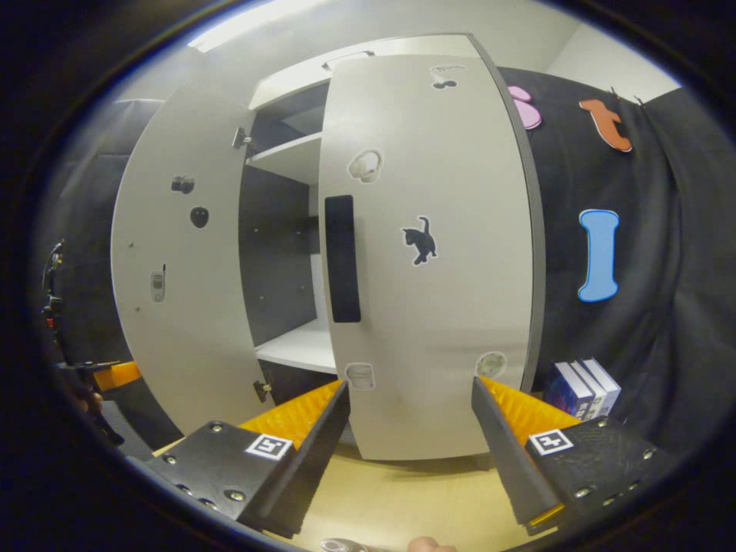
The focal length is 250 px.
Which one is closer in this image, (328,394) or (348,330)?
(328,394)

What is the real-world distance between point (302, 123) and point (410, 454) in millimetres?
904

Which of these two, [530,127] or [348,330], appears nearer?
[348,330]

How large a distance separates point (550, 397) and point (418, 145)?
61.9cm

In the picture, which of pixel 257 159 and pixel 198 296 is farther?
pixel 257 159

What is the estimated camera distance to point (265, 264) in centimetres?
52.6

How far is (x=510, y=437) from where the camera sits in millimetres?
66

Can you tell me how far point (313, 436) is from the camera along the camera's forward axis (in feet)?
0.278

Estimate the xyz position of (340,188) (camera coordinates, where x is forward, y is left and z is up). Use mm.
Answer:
(305, 39, 132)

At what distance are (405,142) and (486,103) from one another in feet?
0.501

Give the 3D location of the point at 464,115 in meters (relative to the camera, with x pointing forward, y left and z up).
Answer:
(0.253, -0.124, 0.261)

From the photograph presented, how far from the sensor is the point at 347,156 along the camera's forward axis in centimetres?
29.9

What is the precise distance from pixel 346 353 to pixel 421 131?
0.366m

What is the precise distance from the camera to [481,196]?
266 mm

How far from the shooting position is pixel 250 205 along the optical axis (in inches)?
18.35

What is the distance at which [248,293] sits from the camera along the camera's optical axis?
1.562ft

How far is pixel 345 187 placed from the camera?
30.3 cm

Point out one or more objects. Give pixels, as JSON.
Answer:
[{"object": "black handle", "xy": [342, 259]}]
